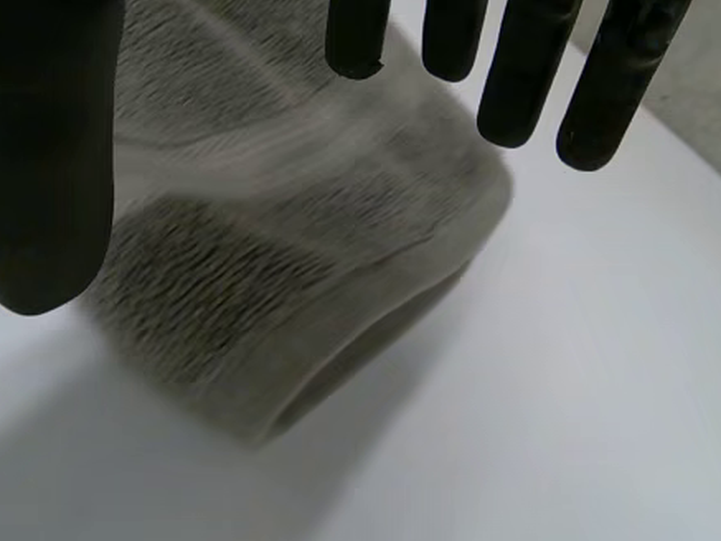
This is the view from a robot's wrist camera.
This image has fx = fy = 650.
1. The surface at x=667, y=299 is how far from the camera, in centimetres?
38 cm or so.
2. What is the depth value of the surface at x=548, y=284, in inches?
Its depth is about 12 in.
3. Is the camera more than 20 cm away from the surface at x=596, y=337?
yes
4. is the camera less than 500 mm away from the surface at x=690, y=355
yes
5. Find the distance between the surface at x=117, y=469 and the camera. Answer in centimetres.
About 16 cm from the camera.
